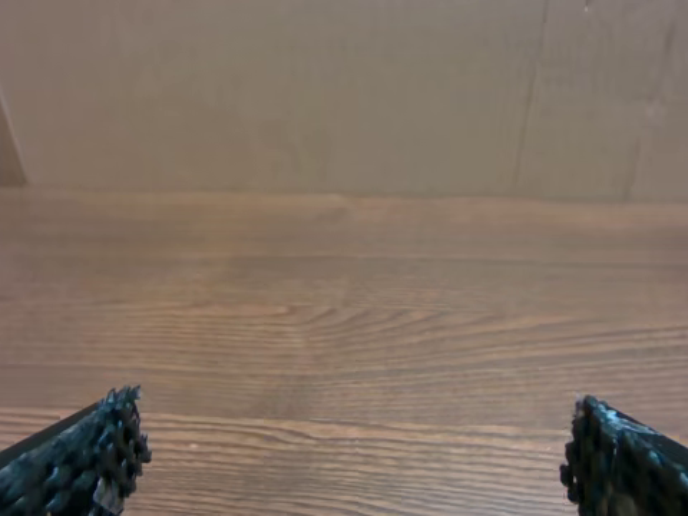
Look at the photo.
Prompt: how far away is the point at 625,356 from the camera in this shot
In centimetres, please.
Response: 34.4 cm.

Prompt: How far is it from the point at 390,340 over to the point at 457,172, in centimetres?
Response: 31.3 cm.

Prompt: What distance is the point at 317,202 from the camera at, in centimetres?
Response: 59.1 cm.

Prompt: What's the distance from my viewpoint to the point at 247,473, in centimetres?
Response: 26.9 cm.

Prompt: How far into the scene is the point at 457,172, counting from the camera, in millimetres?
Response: 599 mm.

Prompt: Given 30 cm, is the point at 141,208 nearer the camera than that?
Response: No.

